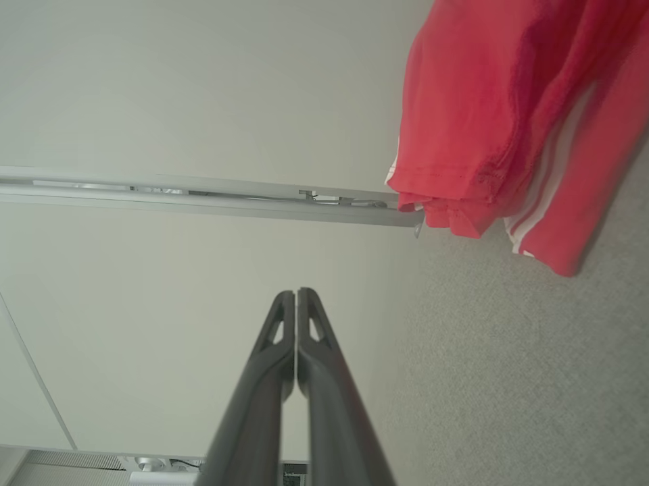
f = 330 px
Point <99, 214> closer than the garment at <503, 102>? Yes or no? no
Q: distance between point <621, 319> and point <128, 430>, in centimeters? 127.8 cm
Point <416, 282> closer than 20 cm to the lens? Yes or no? no
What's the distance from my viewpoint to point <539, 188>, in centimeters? 20.1 cm
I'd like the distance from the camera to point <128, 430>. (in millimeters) 987 mm
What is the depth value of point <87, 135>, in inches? 25.4 in
